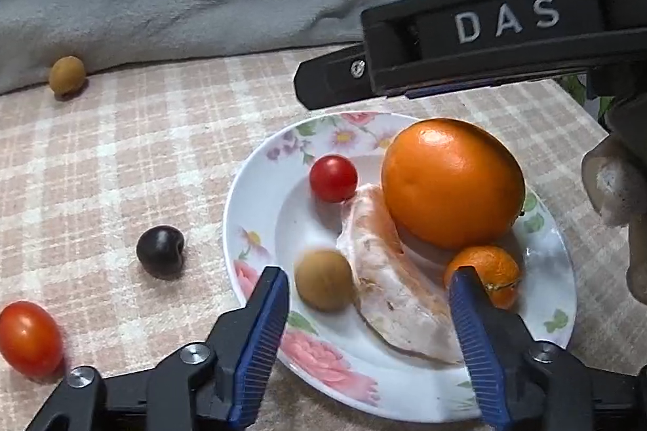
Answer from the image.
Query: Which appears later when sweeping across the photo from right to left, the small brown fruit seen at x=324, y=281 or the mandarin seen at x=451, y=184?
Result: the small brown fruit
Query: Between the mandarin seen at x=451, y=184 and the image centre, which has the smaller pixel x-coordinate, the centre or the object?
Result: the centre
